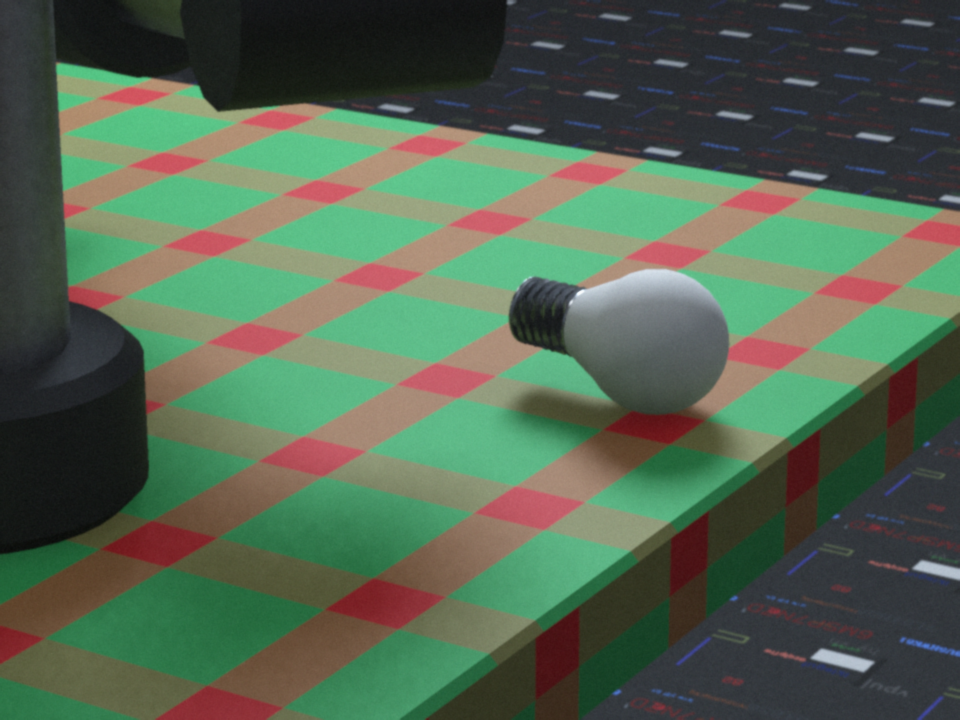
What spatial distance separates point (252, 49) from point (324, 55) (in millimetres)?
17

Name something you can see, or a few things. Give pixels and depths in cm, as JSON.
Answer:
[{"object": "bulb", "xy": [630, 335], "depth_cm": 65.7}]

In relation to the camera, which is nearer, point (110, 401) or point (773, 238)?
point (110, 401)

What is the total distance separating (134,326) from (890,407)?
0.19 metres

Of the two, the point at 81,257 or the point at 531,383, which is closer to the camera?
the point at 531,383

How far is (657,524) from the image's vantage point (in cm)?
61.5

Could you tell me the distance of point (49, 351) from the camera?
60.9cm

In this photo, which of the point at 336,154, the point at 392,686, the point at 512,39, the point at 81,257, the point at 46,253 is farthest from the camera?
the point at 512,39

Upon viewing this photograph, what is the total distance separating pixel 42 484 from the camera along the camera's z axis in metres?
0.59

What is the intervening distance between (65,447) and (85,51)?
146 mm

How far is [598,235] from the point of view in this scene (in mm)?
804

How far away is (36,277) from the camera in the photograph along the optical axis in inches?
23.64

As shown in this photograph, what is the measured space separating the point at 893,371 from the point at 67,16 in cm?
21.9

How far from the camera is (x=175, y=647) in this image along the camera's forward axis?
56.0 cm

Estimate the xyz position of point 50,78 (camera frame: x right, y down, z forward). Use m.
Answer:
(-0.089, -0.058, 0.596)

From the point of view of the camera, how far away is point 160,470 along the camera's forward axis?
2.112 ft

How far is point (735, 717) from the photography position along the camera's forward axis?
7.064ft

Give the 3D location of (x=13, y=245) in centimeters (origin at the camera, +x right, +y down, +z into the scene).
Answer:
(-9.6, -2.4, 59.4)
